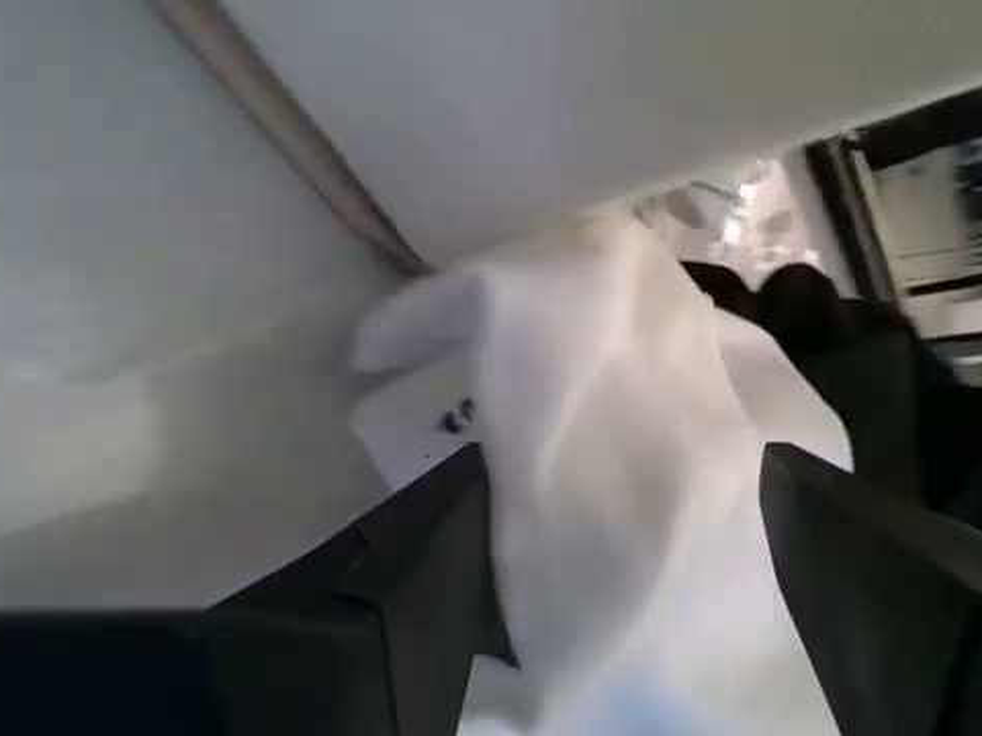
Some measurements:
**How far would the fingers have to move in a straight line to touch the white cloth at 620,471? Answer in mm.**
4 millimetres.

